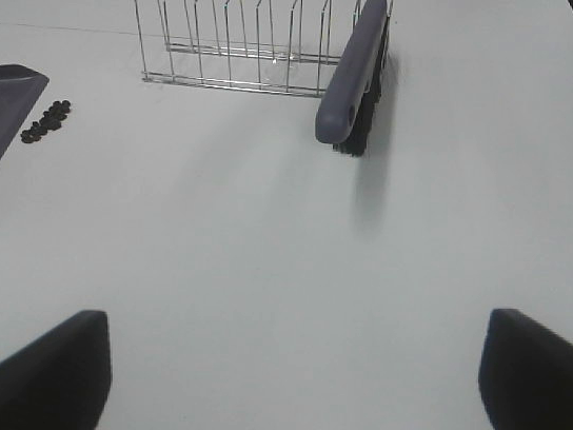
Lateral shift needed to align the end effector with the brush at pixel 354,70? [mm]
About 58 mm right.

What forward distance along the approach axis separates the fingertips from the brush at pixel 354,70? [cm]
About 36.9 cm along the axis.

